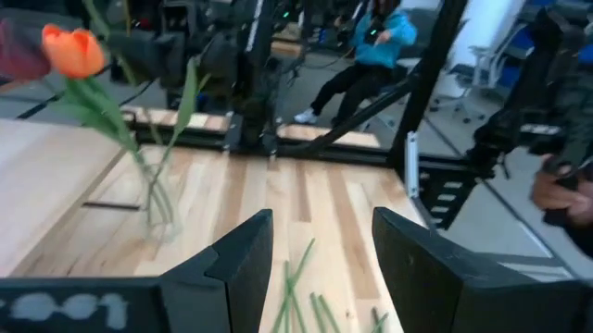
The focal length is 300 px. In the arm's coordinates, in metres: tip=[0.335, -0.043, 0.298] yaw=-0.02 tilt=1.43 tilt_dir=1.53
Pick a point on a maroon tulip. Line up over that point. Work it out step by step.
Maroon tulip: at (25, 66)
Where the gripper would land: below the picture
Error right in the picture ~ -0.234 m
Error up in the picture ~ 0.164 m
Picture right, in the arm's axes = (cos(yaw), sin(yaw)) = (cos(-0.02), sin(-0.02)) = (1.000, -0.020)
Picture up, in the arm's axes = (-sin(yaw), cos(yaw)) = (0.020, 1.000)
Move = error right * picture right + error up * picture up = -0.234 * (1.000, -0.020) + 0.164 * (0.020, 1.000) = (-0.231, 0.169) m
Goal = tip + move = (0.335, -0.043) + (-0.231, 0.169) = (0.104, 0.126) m
Distance to move = sqrt((-0.231)**2 + 0.169**2) = 0.286 m
Lined up before moving (within 0.02 m)? 0.286 >= 0.02, so no
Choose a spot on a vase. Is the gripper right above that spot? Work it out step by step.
Vase: at (159, 207)
Where the gripper would land: below the picture
Error right in the picture ~ -0.194 m
Error up in the picture ~ 0.301 m
Picture right, in the arm's axes = (cos(yaw), sin(yaw)) = (cos(-0.02), sin(-0.02)) = (1.000, -0.020)
Picture up, in the arm's axes = (-sin(yaw), cos(yaw)) = (0.020, 1.000)
Move = error right * picture right + error up * picture up = -0.194 * (1.000, -0.020) + 0.301 * (0.020, 1.000) = (-0.188, 0.305) m
Goal = tip + move = (0.335, -0.043) + (-0.188, 0.305) = (0.147, 0.262) m
Distance to move = sqrt((-0.188)**2 + 0.305**2) = 0.358 m
Lined up (within 0.02 m)? 0.358 >= 0.02, so no
